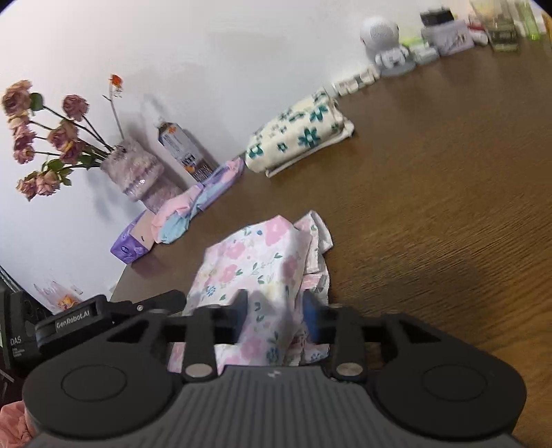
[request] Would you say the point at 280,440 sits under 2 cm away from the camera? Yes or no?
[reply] No.
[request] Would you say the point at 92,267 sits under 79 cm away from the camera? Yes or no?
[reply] No.
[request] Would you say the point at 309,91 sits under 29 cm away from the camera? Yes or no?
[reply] No.
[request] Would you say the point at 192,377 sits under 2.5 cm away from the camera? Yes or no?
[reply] No.
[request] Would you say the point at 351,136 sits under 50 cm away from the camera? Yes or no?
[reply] Yes.
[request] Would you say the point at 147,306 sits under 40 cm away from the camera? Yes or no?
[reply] Yes.
